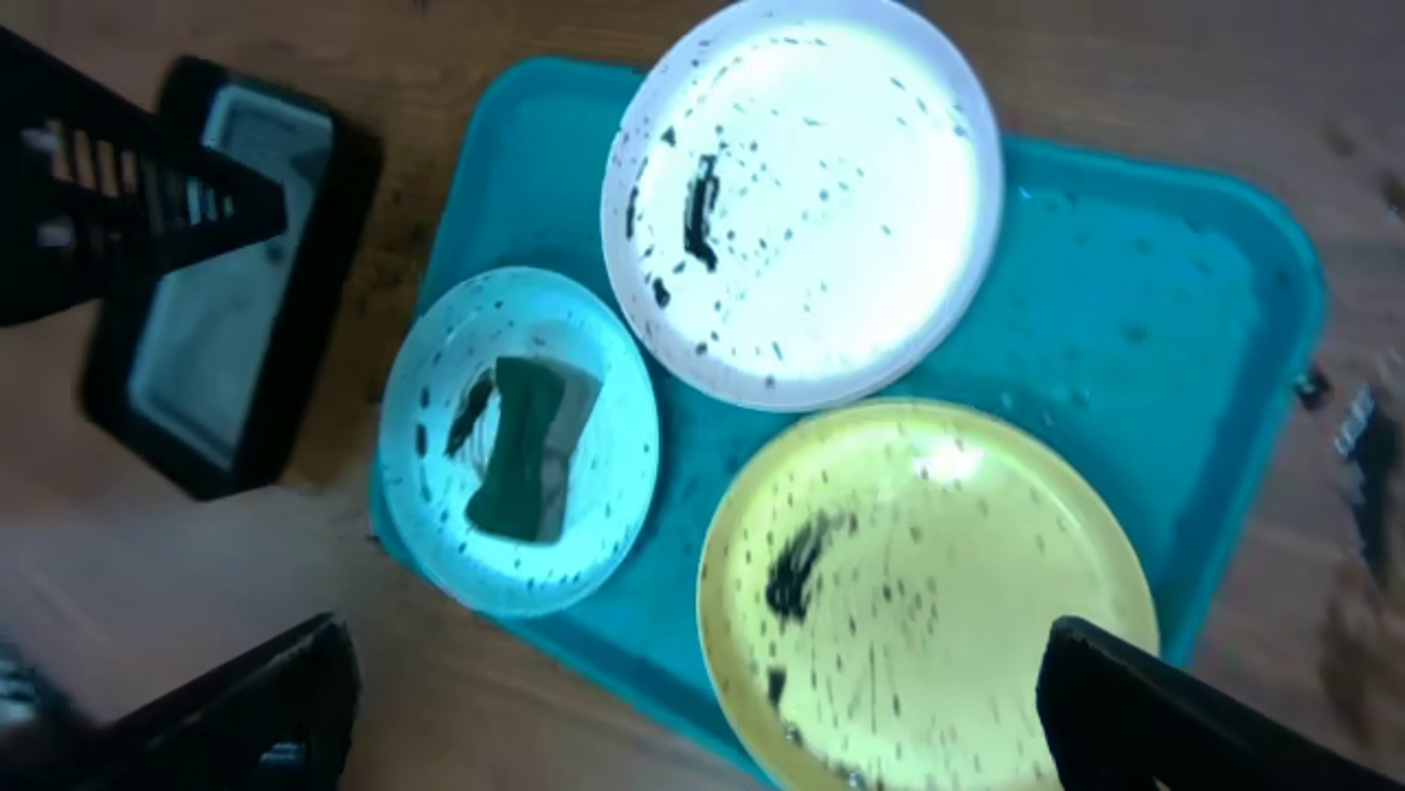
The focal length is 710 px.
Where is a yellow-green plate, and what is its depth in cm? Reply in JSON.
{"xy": [920, 594], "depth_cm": 31.1}
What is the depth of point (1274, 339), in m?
0.260
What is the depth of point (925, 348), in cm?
29.0
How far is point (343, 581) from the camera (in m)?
0.461
